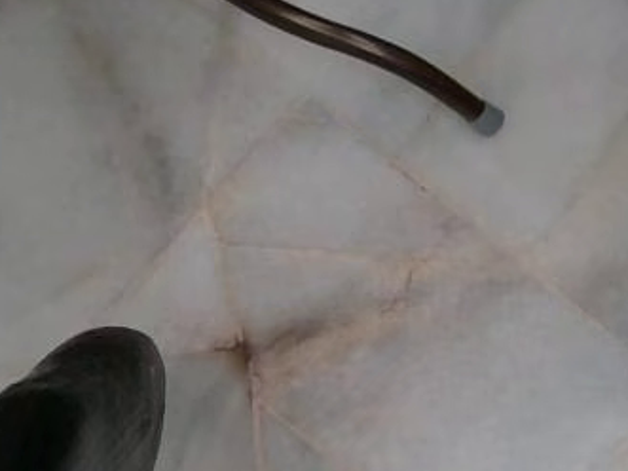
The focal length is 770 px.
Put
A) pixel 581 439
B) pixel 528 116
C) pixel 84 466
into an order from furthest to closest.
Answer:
pixel 528 116
pixel 581 439
pixel 84 466

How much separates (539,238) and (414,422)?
0.630ft

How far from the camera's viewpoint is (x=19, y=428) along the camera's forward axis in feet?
0.23

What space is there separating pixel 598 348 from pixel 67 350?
611 millimetres

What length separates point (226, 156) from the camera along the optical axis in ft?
2.37

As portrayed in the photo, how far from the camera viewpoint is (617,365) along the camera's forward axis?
0.63 meters

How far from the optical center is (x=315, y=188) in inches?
27.65

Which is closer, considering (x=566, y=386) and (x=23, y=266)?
(x=566, y=386)

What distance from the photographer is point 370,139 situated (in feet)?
2.33

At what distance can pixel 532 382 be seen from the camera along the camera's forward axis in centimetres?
63.4

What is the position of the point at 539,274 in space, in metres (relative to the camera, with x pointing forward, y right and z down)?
(0.659, 0.193, 0.034)

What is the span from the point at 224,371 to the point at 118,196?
0.644 feet

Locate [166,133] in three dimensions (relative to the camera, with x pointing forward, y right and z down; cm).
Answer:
(73.8, -14.0, -9.5)

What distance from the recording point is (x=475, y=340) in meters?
0.65

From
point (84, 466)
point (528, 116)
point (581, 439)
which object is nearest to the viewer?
point (84, 466)

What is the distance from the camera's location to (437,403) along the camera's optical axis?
0.64 m

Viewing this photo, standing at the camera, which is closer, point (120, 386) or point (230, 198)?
point (120, 386)

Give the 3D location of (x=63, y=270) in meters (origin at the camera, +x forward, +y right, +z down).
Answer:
(0.712, -0.233, 0.033)

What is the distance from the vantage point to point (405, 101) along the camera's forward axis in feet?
2.35

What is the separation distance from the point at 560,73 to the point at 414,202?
17.8cm

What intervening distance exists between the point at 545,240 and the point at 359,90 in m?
0.22
